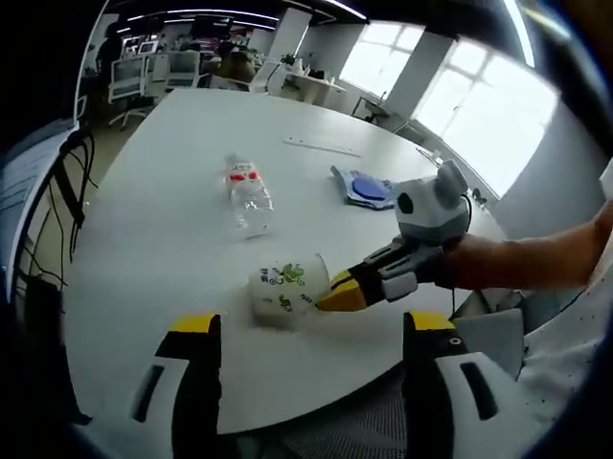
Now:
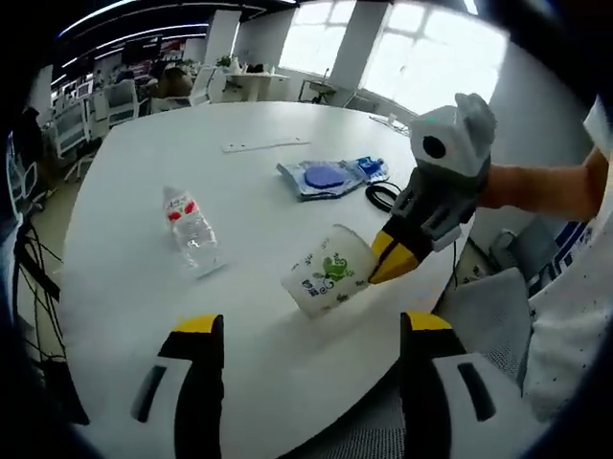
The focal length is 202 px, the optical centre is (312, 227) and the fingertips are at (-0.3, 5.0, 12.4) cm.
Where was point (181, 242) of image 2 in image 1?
[237, 202]
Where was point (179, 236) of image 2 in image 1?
[235, 197]
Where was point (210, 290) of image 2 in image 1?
[253, 251]
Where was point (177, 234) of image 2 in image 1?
[234, 195]
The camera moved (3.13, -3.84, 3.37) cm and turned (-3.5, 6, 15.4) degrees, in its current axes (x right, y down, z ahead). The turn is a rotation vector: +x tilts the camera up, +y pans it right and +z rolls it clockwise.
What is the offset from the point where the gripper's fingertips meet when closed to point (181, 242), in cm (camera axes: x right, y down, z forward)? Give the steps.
Match in image 1: (237, 202)
Lens distortion: too large to triangulate
Depth by eye ≈ 22.9 cm
Right of the camera ≈ -17.4 cm
Down from the camera ≈ 2.1 cm
From the fingertips = (right, down, depth) - fingertips = (-17.4, 2.1, 22.9) - (-0.3, 5.0, 12.4) = (-17.1, -2.9, 10.5) cm
Between the fingers? no
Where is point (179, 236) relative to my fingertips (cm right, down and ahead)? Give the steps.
Match in image 1: (235, 197)
Lens distortion: too large to triangulate
Depth by eye ≈ 22.9 cm
Right of the camera ≈ -17.8 cm
Down from the camera ≈ 1.3 cm
From the fingertips = (right, down, depth) - fingertips = (-17.8, 1.3, 22.9) - (-0.3, 5.0, 12.4) = (-17.5, -3.7, 10.5) cm
Between the fingers? no
